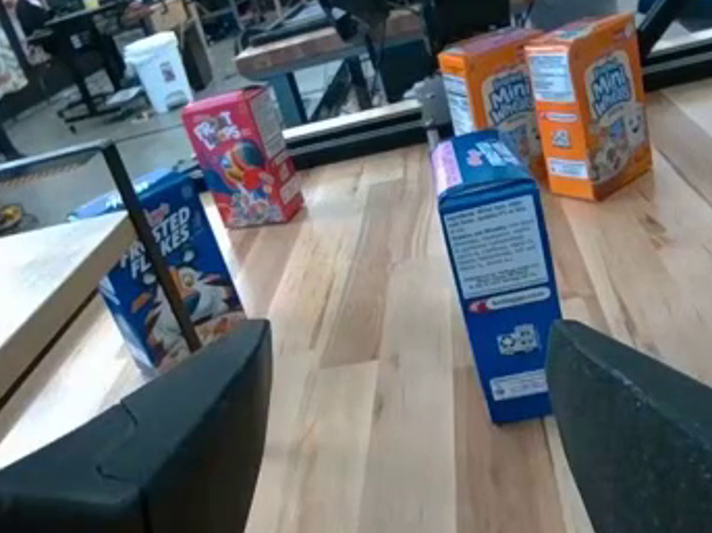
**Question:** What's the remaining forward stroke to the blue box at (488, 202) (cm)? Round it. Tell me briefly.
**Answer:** 17 centimeters from the fingertips.

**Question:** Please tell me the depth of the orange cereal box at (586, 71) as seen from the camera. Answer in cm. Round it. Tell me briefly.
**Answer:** The orange cereal box at (586, 71) sits about 47 centimeters away.

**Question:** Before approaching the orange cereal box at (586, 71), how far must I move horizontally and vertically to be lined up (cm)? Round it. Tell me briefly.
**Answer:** It needs 15 centimeters to the right and 0 centimeters up.

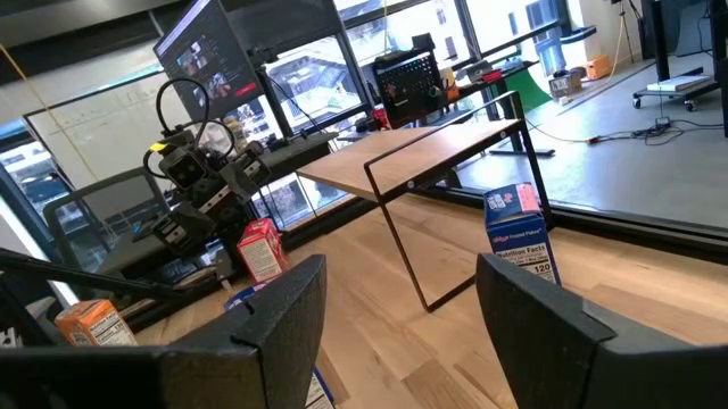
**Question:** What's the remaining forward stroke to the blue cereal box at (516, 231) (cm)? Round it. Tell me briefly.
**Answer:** 15 centimeters from the fingertips.

